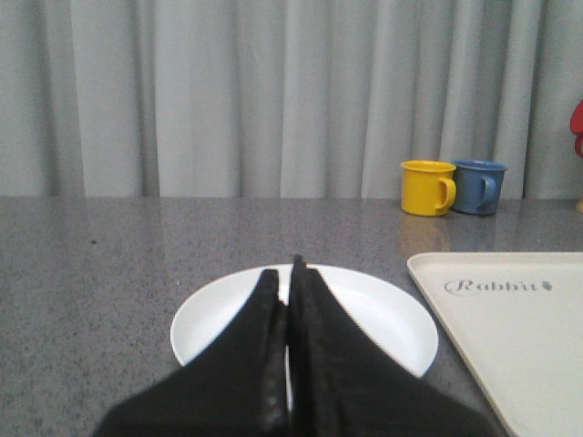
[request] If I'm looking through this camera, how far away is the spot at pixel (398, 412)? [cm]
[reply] I'd say 5.9 cm.
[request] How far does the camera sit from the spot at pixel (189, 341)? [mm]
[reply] I'd say 304 mm.
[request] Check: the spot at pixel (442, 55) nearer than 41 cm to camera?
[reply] No
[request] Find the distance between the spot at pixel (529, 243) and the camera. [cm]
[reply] Somewhere near 53.1 cm.
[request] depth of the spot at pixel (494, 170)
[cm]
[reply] I'd estimate 62.0 cm.
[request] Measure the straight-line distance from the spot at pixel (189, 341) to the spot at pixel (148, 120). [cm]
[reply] My estimate is 48.9 cm.
